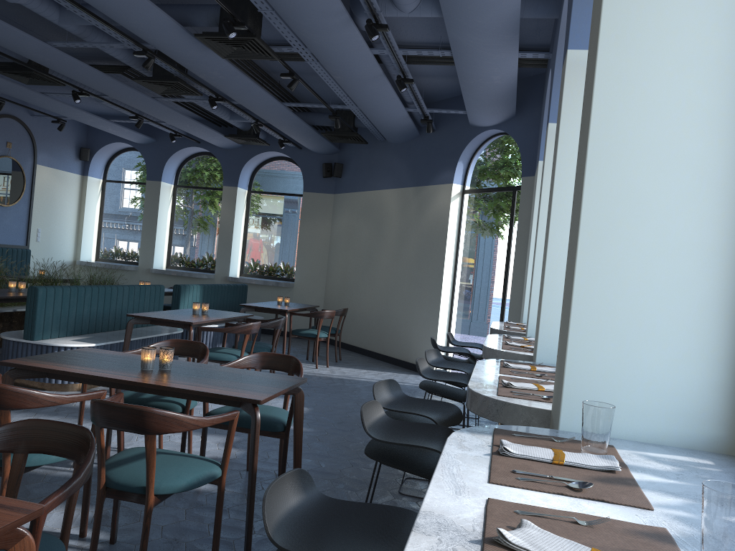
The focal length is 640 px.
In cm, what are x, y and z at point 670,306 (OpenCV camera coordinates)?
(86, 9, 181)

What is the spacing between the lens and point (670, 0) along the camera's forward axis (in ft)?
5.94

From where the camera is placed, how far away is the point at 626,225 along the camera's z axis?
1.83 meters

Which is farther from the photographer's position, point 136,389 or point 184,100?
point 184,100

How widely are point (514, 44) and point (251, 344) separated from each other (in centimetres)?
391

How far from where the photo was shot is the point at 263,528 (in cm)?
335

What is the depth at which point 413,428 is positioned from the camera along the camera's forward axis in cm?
274

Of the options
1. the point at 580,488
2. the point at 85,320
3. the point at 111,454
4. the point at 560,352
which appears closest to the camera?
the point at 580,488

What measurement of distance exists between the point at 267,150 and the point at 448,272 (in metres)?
4.81

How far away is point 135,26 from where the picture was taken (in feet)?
18.8

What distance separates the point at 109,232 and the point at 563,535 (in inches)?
525

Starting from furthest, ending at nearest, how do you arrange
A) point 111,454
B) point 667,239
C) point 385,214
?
point 385,214 > point 111,454 > point 667,239

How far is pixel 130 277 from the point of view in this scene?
12.4m

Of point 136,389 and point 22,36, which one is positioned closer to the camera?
point 136,389

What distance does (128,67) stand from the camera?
8591mm

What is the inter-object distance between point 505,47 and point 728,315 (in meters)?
4.22

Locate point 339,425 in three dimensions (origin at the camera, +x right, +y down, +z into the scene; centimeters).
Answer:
(-25, 133, 563)

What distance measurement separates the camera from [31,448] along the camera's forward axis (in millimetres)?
2165

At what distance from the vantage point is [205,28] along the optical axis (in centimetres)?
711

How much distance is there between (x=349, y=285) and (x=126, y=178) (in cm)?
554

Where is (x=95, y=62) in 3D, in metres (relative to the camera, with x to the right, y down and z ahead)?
(-3.81, -2.98, 8.92)

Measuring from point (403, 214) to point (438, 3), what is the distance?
15.5ft

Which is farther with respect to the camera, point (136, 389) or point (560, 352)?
point (136, 389)
